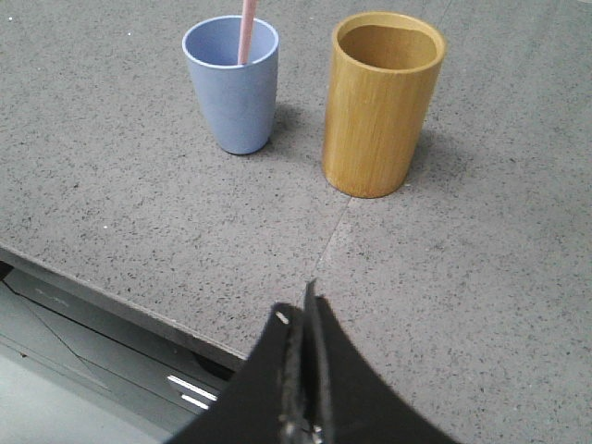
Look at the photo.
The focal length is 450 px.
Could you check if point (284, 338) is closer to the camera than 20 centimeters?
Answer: Yes.
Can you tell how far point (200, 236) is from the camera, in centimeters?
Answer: 38.2
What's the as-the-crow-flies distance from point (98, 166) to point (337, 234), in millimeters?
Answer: 234
